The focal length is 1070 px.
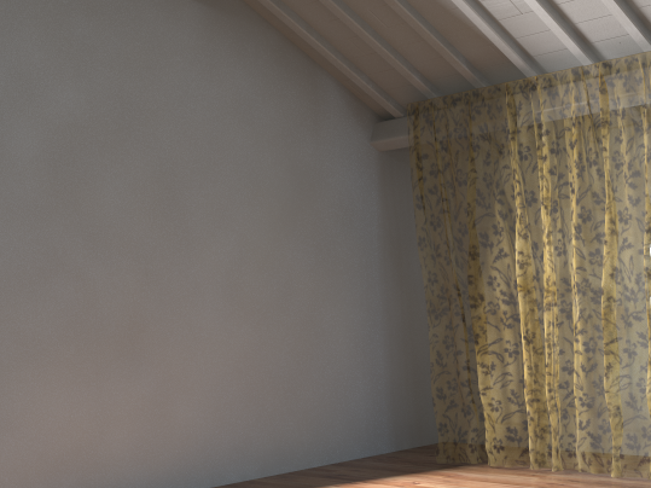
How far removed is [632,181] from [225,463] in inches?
394

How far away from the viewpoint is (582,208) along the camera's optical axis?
52.5 ft

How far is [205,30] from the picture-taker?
7.15 metres

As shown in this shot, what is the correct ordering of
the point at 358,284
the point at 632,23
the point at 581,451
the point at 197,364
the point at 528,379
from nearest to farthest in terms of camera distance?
1. the point at 632,23
2. the point at 197,364
3. the point at 358,284
4. the point at 581,451
5. the point at 528,379

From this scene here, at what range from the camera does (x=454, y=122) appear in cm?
1777

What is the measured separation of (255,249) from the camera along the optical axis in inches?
288

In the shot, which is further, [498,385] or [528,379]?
[528,379]

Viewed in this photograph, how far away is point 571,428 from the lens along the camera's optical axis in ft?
51.7

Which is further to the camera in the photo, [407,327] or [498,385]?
[498,385]

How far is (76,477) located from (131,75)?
2.46 m

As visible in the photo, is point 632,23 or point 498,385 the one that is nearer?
point 632,23

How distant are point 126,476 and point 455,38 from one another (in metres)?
3.51

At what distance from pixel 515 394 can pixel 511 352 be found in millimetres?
671

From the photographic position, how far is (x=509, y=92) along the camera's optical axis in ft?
83.7

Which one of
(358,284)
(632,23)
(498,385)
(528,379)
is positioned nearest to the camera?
(632,23)

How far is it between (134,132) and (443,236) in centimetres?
1205

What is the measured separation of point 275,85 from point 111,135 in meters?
1.46

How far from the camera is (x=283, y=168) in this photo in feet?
24.8

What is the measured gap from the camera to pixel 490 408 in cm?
2546

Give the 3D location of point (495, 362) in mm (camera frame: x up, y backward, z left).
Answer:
(-1915, -17194, -2741)

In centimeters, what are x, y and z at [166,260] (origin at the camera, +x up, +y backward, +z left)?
(-10, -678, 101)

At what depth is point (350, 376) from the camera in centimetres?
788

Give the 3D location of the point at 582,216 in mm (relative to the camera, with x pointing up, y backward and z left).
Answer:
(405, -15978, -3842)
